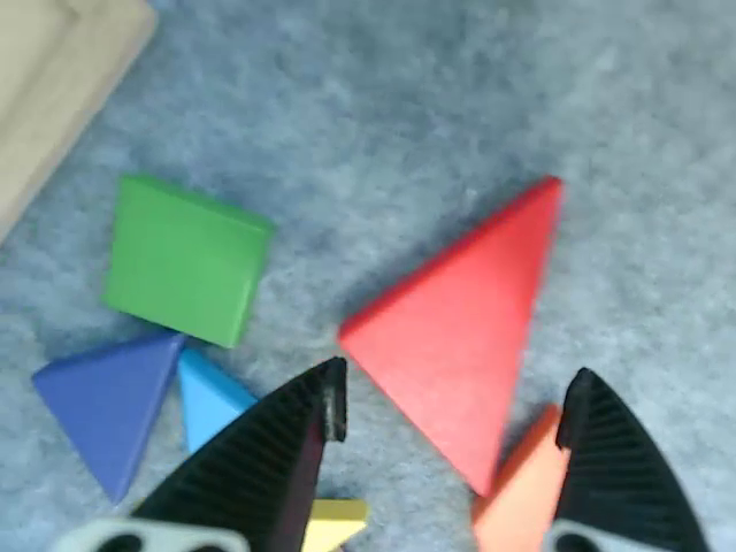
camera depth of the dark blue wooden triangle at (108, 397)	5.6 inches
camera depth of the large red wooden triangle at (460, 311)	5.2 inches
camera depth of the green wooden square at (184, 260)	5.0 inches
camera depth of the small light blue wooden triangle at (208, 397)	5.6 inches
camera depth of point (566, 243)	5.3 inches
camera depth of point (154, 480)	6.5 inches
